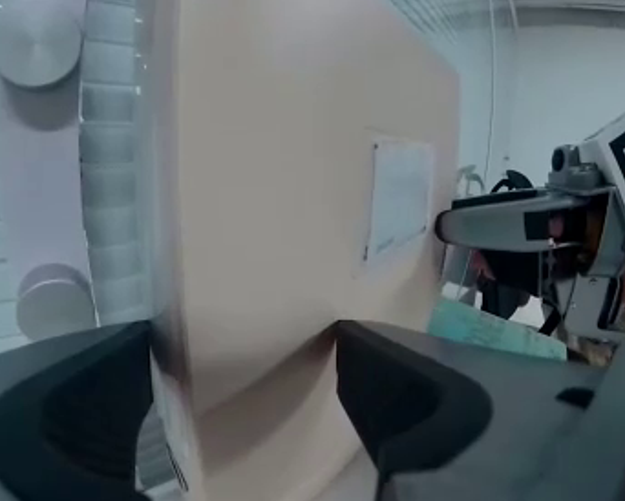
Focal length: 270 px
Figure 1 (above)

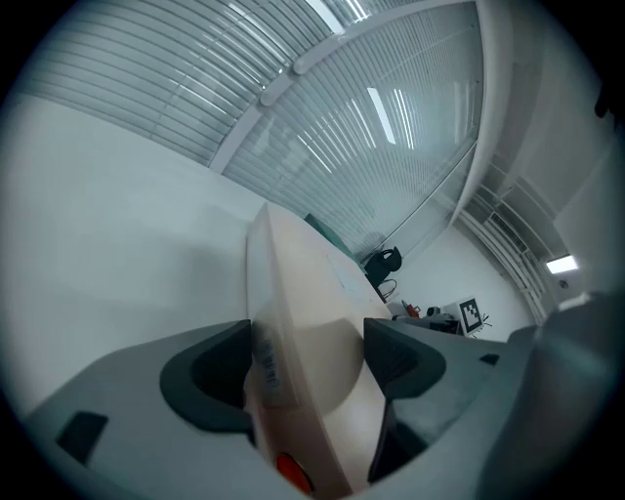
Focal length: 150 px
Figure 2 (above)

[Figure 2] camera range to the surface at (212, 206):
19.9 cm.
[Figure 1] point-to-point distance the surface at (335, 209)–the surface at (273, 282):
3.3 cm.
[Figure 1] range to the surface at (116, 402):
5.9 cm.
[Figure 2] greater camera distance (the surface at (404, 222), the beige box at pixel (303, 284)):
The surface at (404, 222).
